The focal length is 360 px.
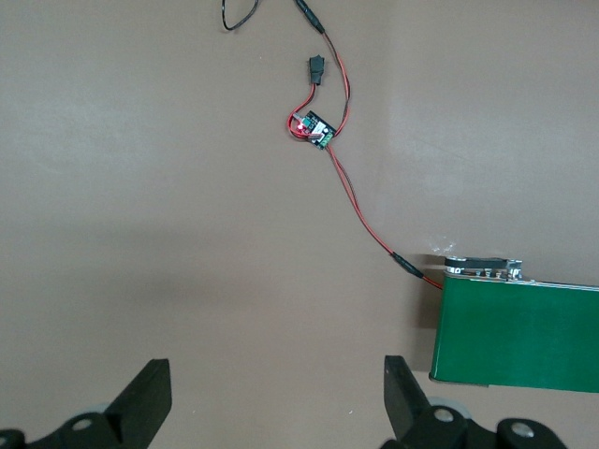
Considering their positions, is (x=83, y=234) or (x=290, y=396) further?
(x=290, y=396)

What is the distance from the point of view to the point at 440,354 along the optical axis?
50.7 cm

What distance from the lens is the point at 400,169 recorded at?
0.542 m

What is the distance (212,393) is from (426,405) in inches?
21.19

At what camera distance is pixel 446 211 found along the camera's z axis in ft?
1.806

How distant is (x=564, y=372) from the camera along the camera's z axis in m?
0.506

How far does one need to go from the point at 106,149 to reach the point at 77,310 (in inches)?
9.93

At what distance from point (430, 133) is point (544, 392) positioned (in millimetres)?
461

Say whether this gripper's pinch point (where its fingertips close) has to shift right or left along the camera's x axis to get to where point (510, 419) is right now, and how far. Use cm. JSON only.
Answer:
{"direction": "right", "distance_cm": 6.9}

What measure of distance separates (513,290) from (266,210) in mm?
366

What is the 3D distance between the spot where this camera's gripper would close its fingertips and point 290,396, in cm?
46.5

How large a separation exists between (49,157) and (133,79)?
17.1 cm

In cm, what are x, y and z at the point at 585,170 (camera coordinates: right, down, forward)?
(43.0, -8.8, 54.7)

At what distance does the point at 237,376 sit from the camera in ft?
1.886

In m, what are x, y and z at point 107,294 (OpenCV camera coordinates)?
(-0.301, 0.101, 0.556)

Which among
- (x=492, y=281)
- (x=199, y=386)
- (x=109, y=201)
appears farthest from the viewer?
(x=199, y=386)

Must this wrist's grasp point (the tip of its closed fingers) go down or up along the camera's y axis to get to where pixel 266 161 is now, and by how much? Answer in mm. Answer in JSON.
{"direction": "up", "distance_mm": 162}

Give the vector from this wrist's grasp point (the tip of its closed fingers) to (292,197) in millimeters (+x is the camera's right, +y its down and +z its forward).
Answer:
(-5, -108, 380)

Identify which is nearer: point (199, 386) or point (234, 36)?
point (234, 36)

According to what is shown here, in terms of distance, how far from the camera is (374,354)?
0.574m

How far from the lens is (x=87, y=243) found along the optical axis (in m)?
0.547

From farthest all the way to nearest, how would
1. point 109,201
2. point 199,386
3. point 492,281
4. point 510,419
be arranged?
point 199,386, point 109,201, point 492,281, point 510,419

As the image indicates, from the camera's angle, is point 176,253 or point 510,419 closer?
point 510,419

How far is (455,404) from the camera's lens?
0.586 meters

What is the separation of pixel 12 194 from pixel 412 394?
2.087ft

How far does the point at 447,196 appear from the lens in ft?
1.798

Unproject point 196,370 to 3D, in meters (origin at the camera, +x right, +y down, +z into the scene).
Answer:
(-0.169, 0.226, 0.572)
